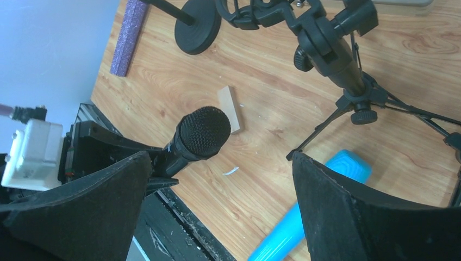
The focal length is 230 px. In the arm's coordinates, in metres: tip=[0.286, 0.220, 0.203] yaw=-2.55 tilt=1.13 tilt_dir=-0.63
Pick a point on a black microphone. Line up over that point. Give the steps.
Black microphone: at (202, 133)
Spot straight below the gripper: (310, 158)
Offset right in the image: about -0.056 m
Offset up in the image: about 0.024 m
Image right, in the arm's axes = (cos(yaw), sin(yaw)) = (cos(-2.55), sin(-2.55)) = (-0.830, -0.558)
Image up, in the arm's axes = (-sin(yaw), cos(yaw)) = (0.558, -0.830)
Move = offset right * image right + offset up * image up = -0.056 * (-0.830, -0.558) + 0.024 * (0.558, -0.830) = (0.060, 0.011) m
New position = tip + move = (0.286, 0.220) + (0.060, 0.011) = (0.346, 0.231) m
Distance to move = sqrt(0.060^2 + 0.011^2) = 0.061 m
Lined up before moving (within 0.02 m)? 0.061 >= 0.02, so no
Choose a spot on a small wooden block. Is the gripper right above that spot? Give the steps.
Small wooden block: at (229, 105)
Spot straight below the gripper: (310, 158)
Offset right in the image: about -0.118 m
Offset up in the image: about 0.084 m
Image right, in the arm's axes = (cos(yaw), sin(yaw)) = (cos(-2.55), sin(-2.55)) = (-0.830, -0.558)
Image up, in the arm's axes = (-sin(yaw), cos(yaw)) = (0.558, -0.830)
Move = offset right * image right + offset up * image up = -0.118 * (-0.830, -0.558) + 0.084 * (0.558, -0.830) = (0.145, -0.004) m
New position = tip + move = (0.286, 0.220) + (0.145, -0.004) = (0.431, 0.216) m
Distance to move = sqrt(0.145^2 + (-0.004)^2) = 0.145 m
Lined up (within 0.02 m)? 0.145 >= 0.02, so no
